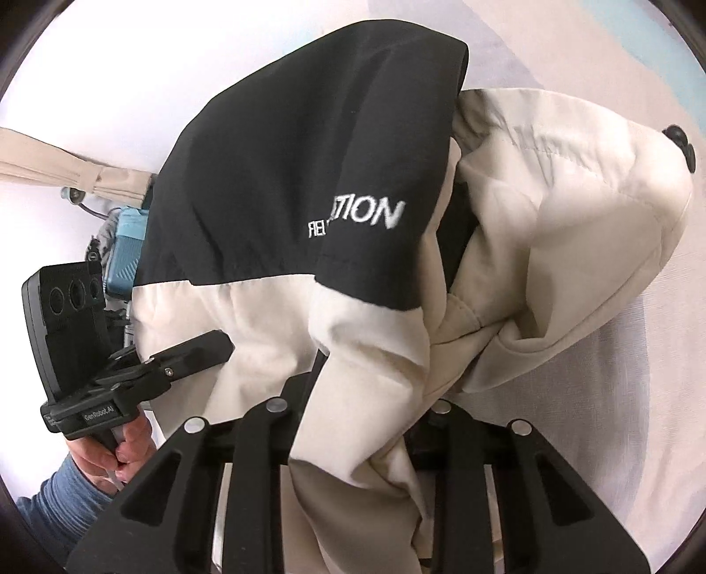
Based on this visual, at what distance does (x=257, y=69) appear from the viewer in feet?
1.67

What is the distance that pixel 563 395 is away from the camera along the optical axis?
9.4 cm

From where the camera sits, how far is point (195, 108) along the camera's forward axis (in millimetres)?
590

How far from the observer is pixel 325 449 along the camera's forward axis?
0.07 metres

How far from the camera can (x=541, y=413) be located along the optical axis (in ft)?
0.32

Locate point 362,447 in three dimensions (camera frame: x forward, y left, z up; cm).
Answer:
(6.5, -0.1, -4.4)

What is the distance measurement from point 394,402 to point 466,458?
0.03m

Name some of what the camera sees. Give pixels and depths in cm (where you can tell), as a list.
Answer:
- teal case (128,252): 75.1 cm
- beige curtain (53,164)

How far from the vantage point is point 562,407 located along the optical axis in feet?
0.30

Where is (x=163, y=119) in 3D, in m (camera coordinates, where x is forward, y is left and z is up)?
(0.589, 0.645, 0.557)

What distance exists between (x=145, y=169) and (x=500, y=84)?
121.9 centimetres

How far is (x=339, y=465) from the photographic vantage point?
6.5cm

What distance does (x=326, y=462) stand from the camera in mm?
66

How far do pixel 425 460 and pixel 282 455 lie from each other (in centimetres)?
4.3
